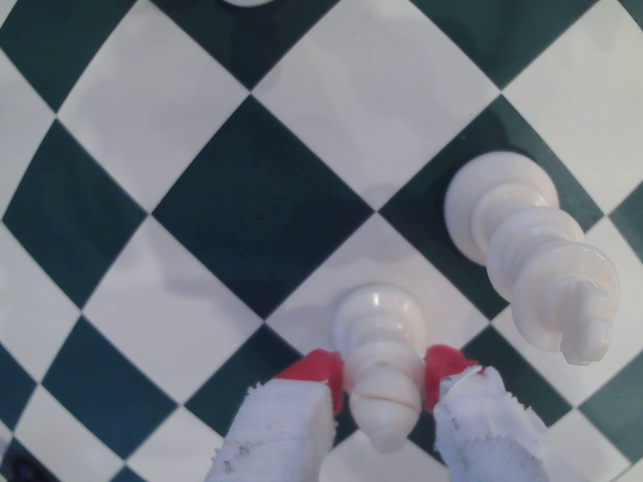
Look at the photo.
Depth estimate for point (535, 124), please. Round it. 11 centimeters
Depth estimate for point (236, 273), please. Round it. 13 centimeters
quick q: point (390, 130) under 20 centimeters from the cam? yes
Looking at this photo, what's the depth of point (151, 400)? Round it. 14 centimeters
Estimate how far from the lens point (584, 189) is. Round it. 11 centimeters
